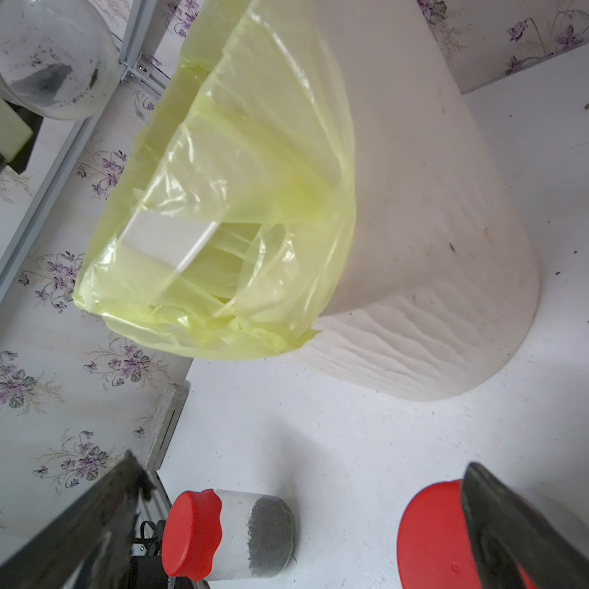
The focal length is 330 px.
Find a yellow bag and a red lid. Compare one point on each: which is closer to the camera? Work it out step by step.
Yellow bag: pixel (239, 174), depth ≈ 11.2 cm
Red lid: pixel (193, 526), depth ≈ 30.9 cm
Comparison: 11.2 < 30.9
Closer to the camera: yellow bag
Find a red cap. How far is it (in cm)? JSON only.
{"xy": [435, 555], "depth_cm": 15.6}
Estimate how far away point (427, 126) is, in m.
0.156
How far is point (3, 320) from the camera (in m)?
0.627
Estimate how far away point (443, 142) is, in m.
0.167
